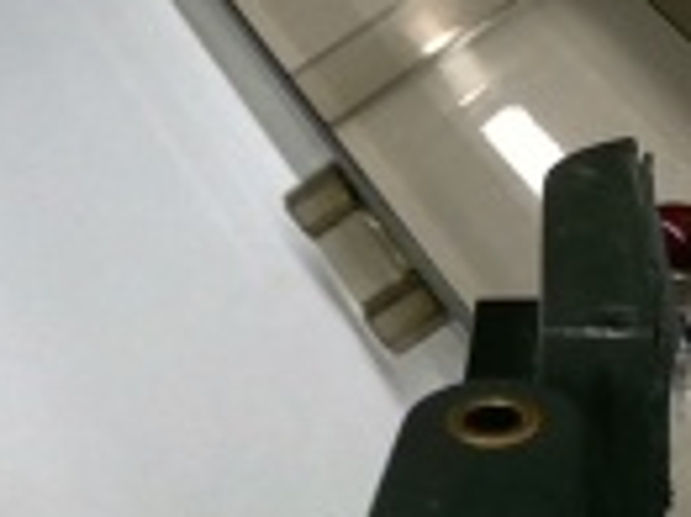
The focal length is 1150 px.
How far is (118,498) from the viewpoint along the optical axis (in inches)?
7.76

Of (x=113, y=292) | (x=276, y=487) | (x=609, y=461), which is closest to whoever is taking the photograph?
(x=609, y=461)

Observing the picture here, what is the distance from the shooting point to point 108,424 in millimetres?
204

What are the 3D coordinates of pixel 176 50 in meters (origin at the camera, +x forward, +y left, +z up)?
(0.240, 0.033, 0.042)

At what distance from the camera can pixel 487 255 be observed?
0.643 feet

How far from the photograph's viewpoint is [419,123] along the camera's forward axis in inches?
8.37

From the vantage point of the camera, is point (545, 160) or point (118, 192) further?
point (118, 192)

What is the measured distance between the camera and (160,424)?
0.201 m

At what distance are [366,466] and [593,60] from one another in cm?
8.4

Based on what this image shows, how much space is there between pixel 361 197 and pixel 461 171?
0.083 ft

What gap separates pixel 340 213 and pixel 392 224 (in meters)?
0.017

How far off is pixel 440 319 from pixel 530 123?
0.048 m

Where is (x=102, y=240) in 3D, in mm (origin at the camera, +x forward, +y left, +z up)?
(223, 42, 4)

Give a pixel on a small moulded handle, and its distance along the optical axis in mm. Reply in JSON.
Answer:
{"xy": [361, 266], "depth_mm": 185}

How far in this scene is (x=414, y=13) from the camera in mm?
225

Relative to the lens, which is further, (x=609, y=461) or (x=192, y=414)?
(x=192, y=414)

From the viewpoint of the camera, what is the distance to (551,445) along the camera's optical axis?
67 millimetres

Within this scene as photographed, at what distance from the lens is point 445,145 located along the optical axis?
0.209m
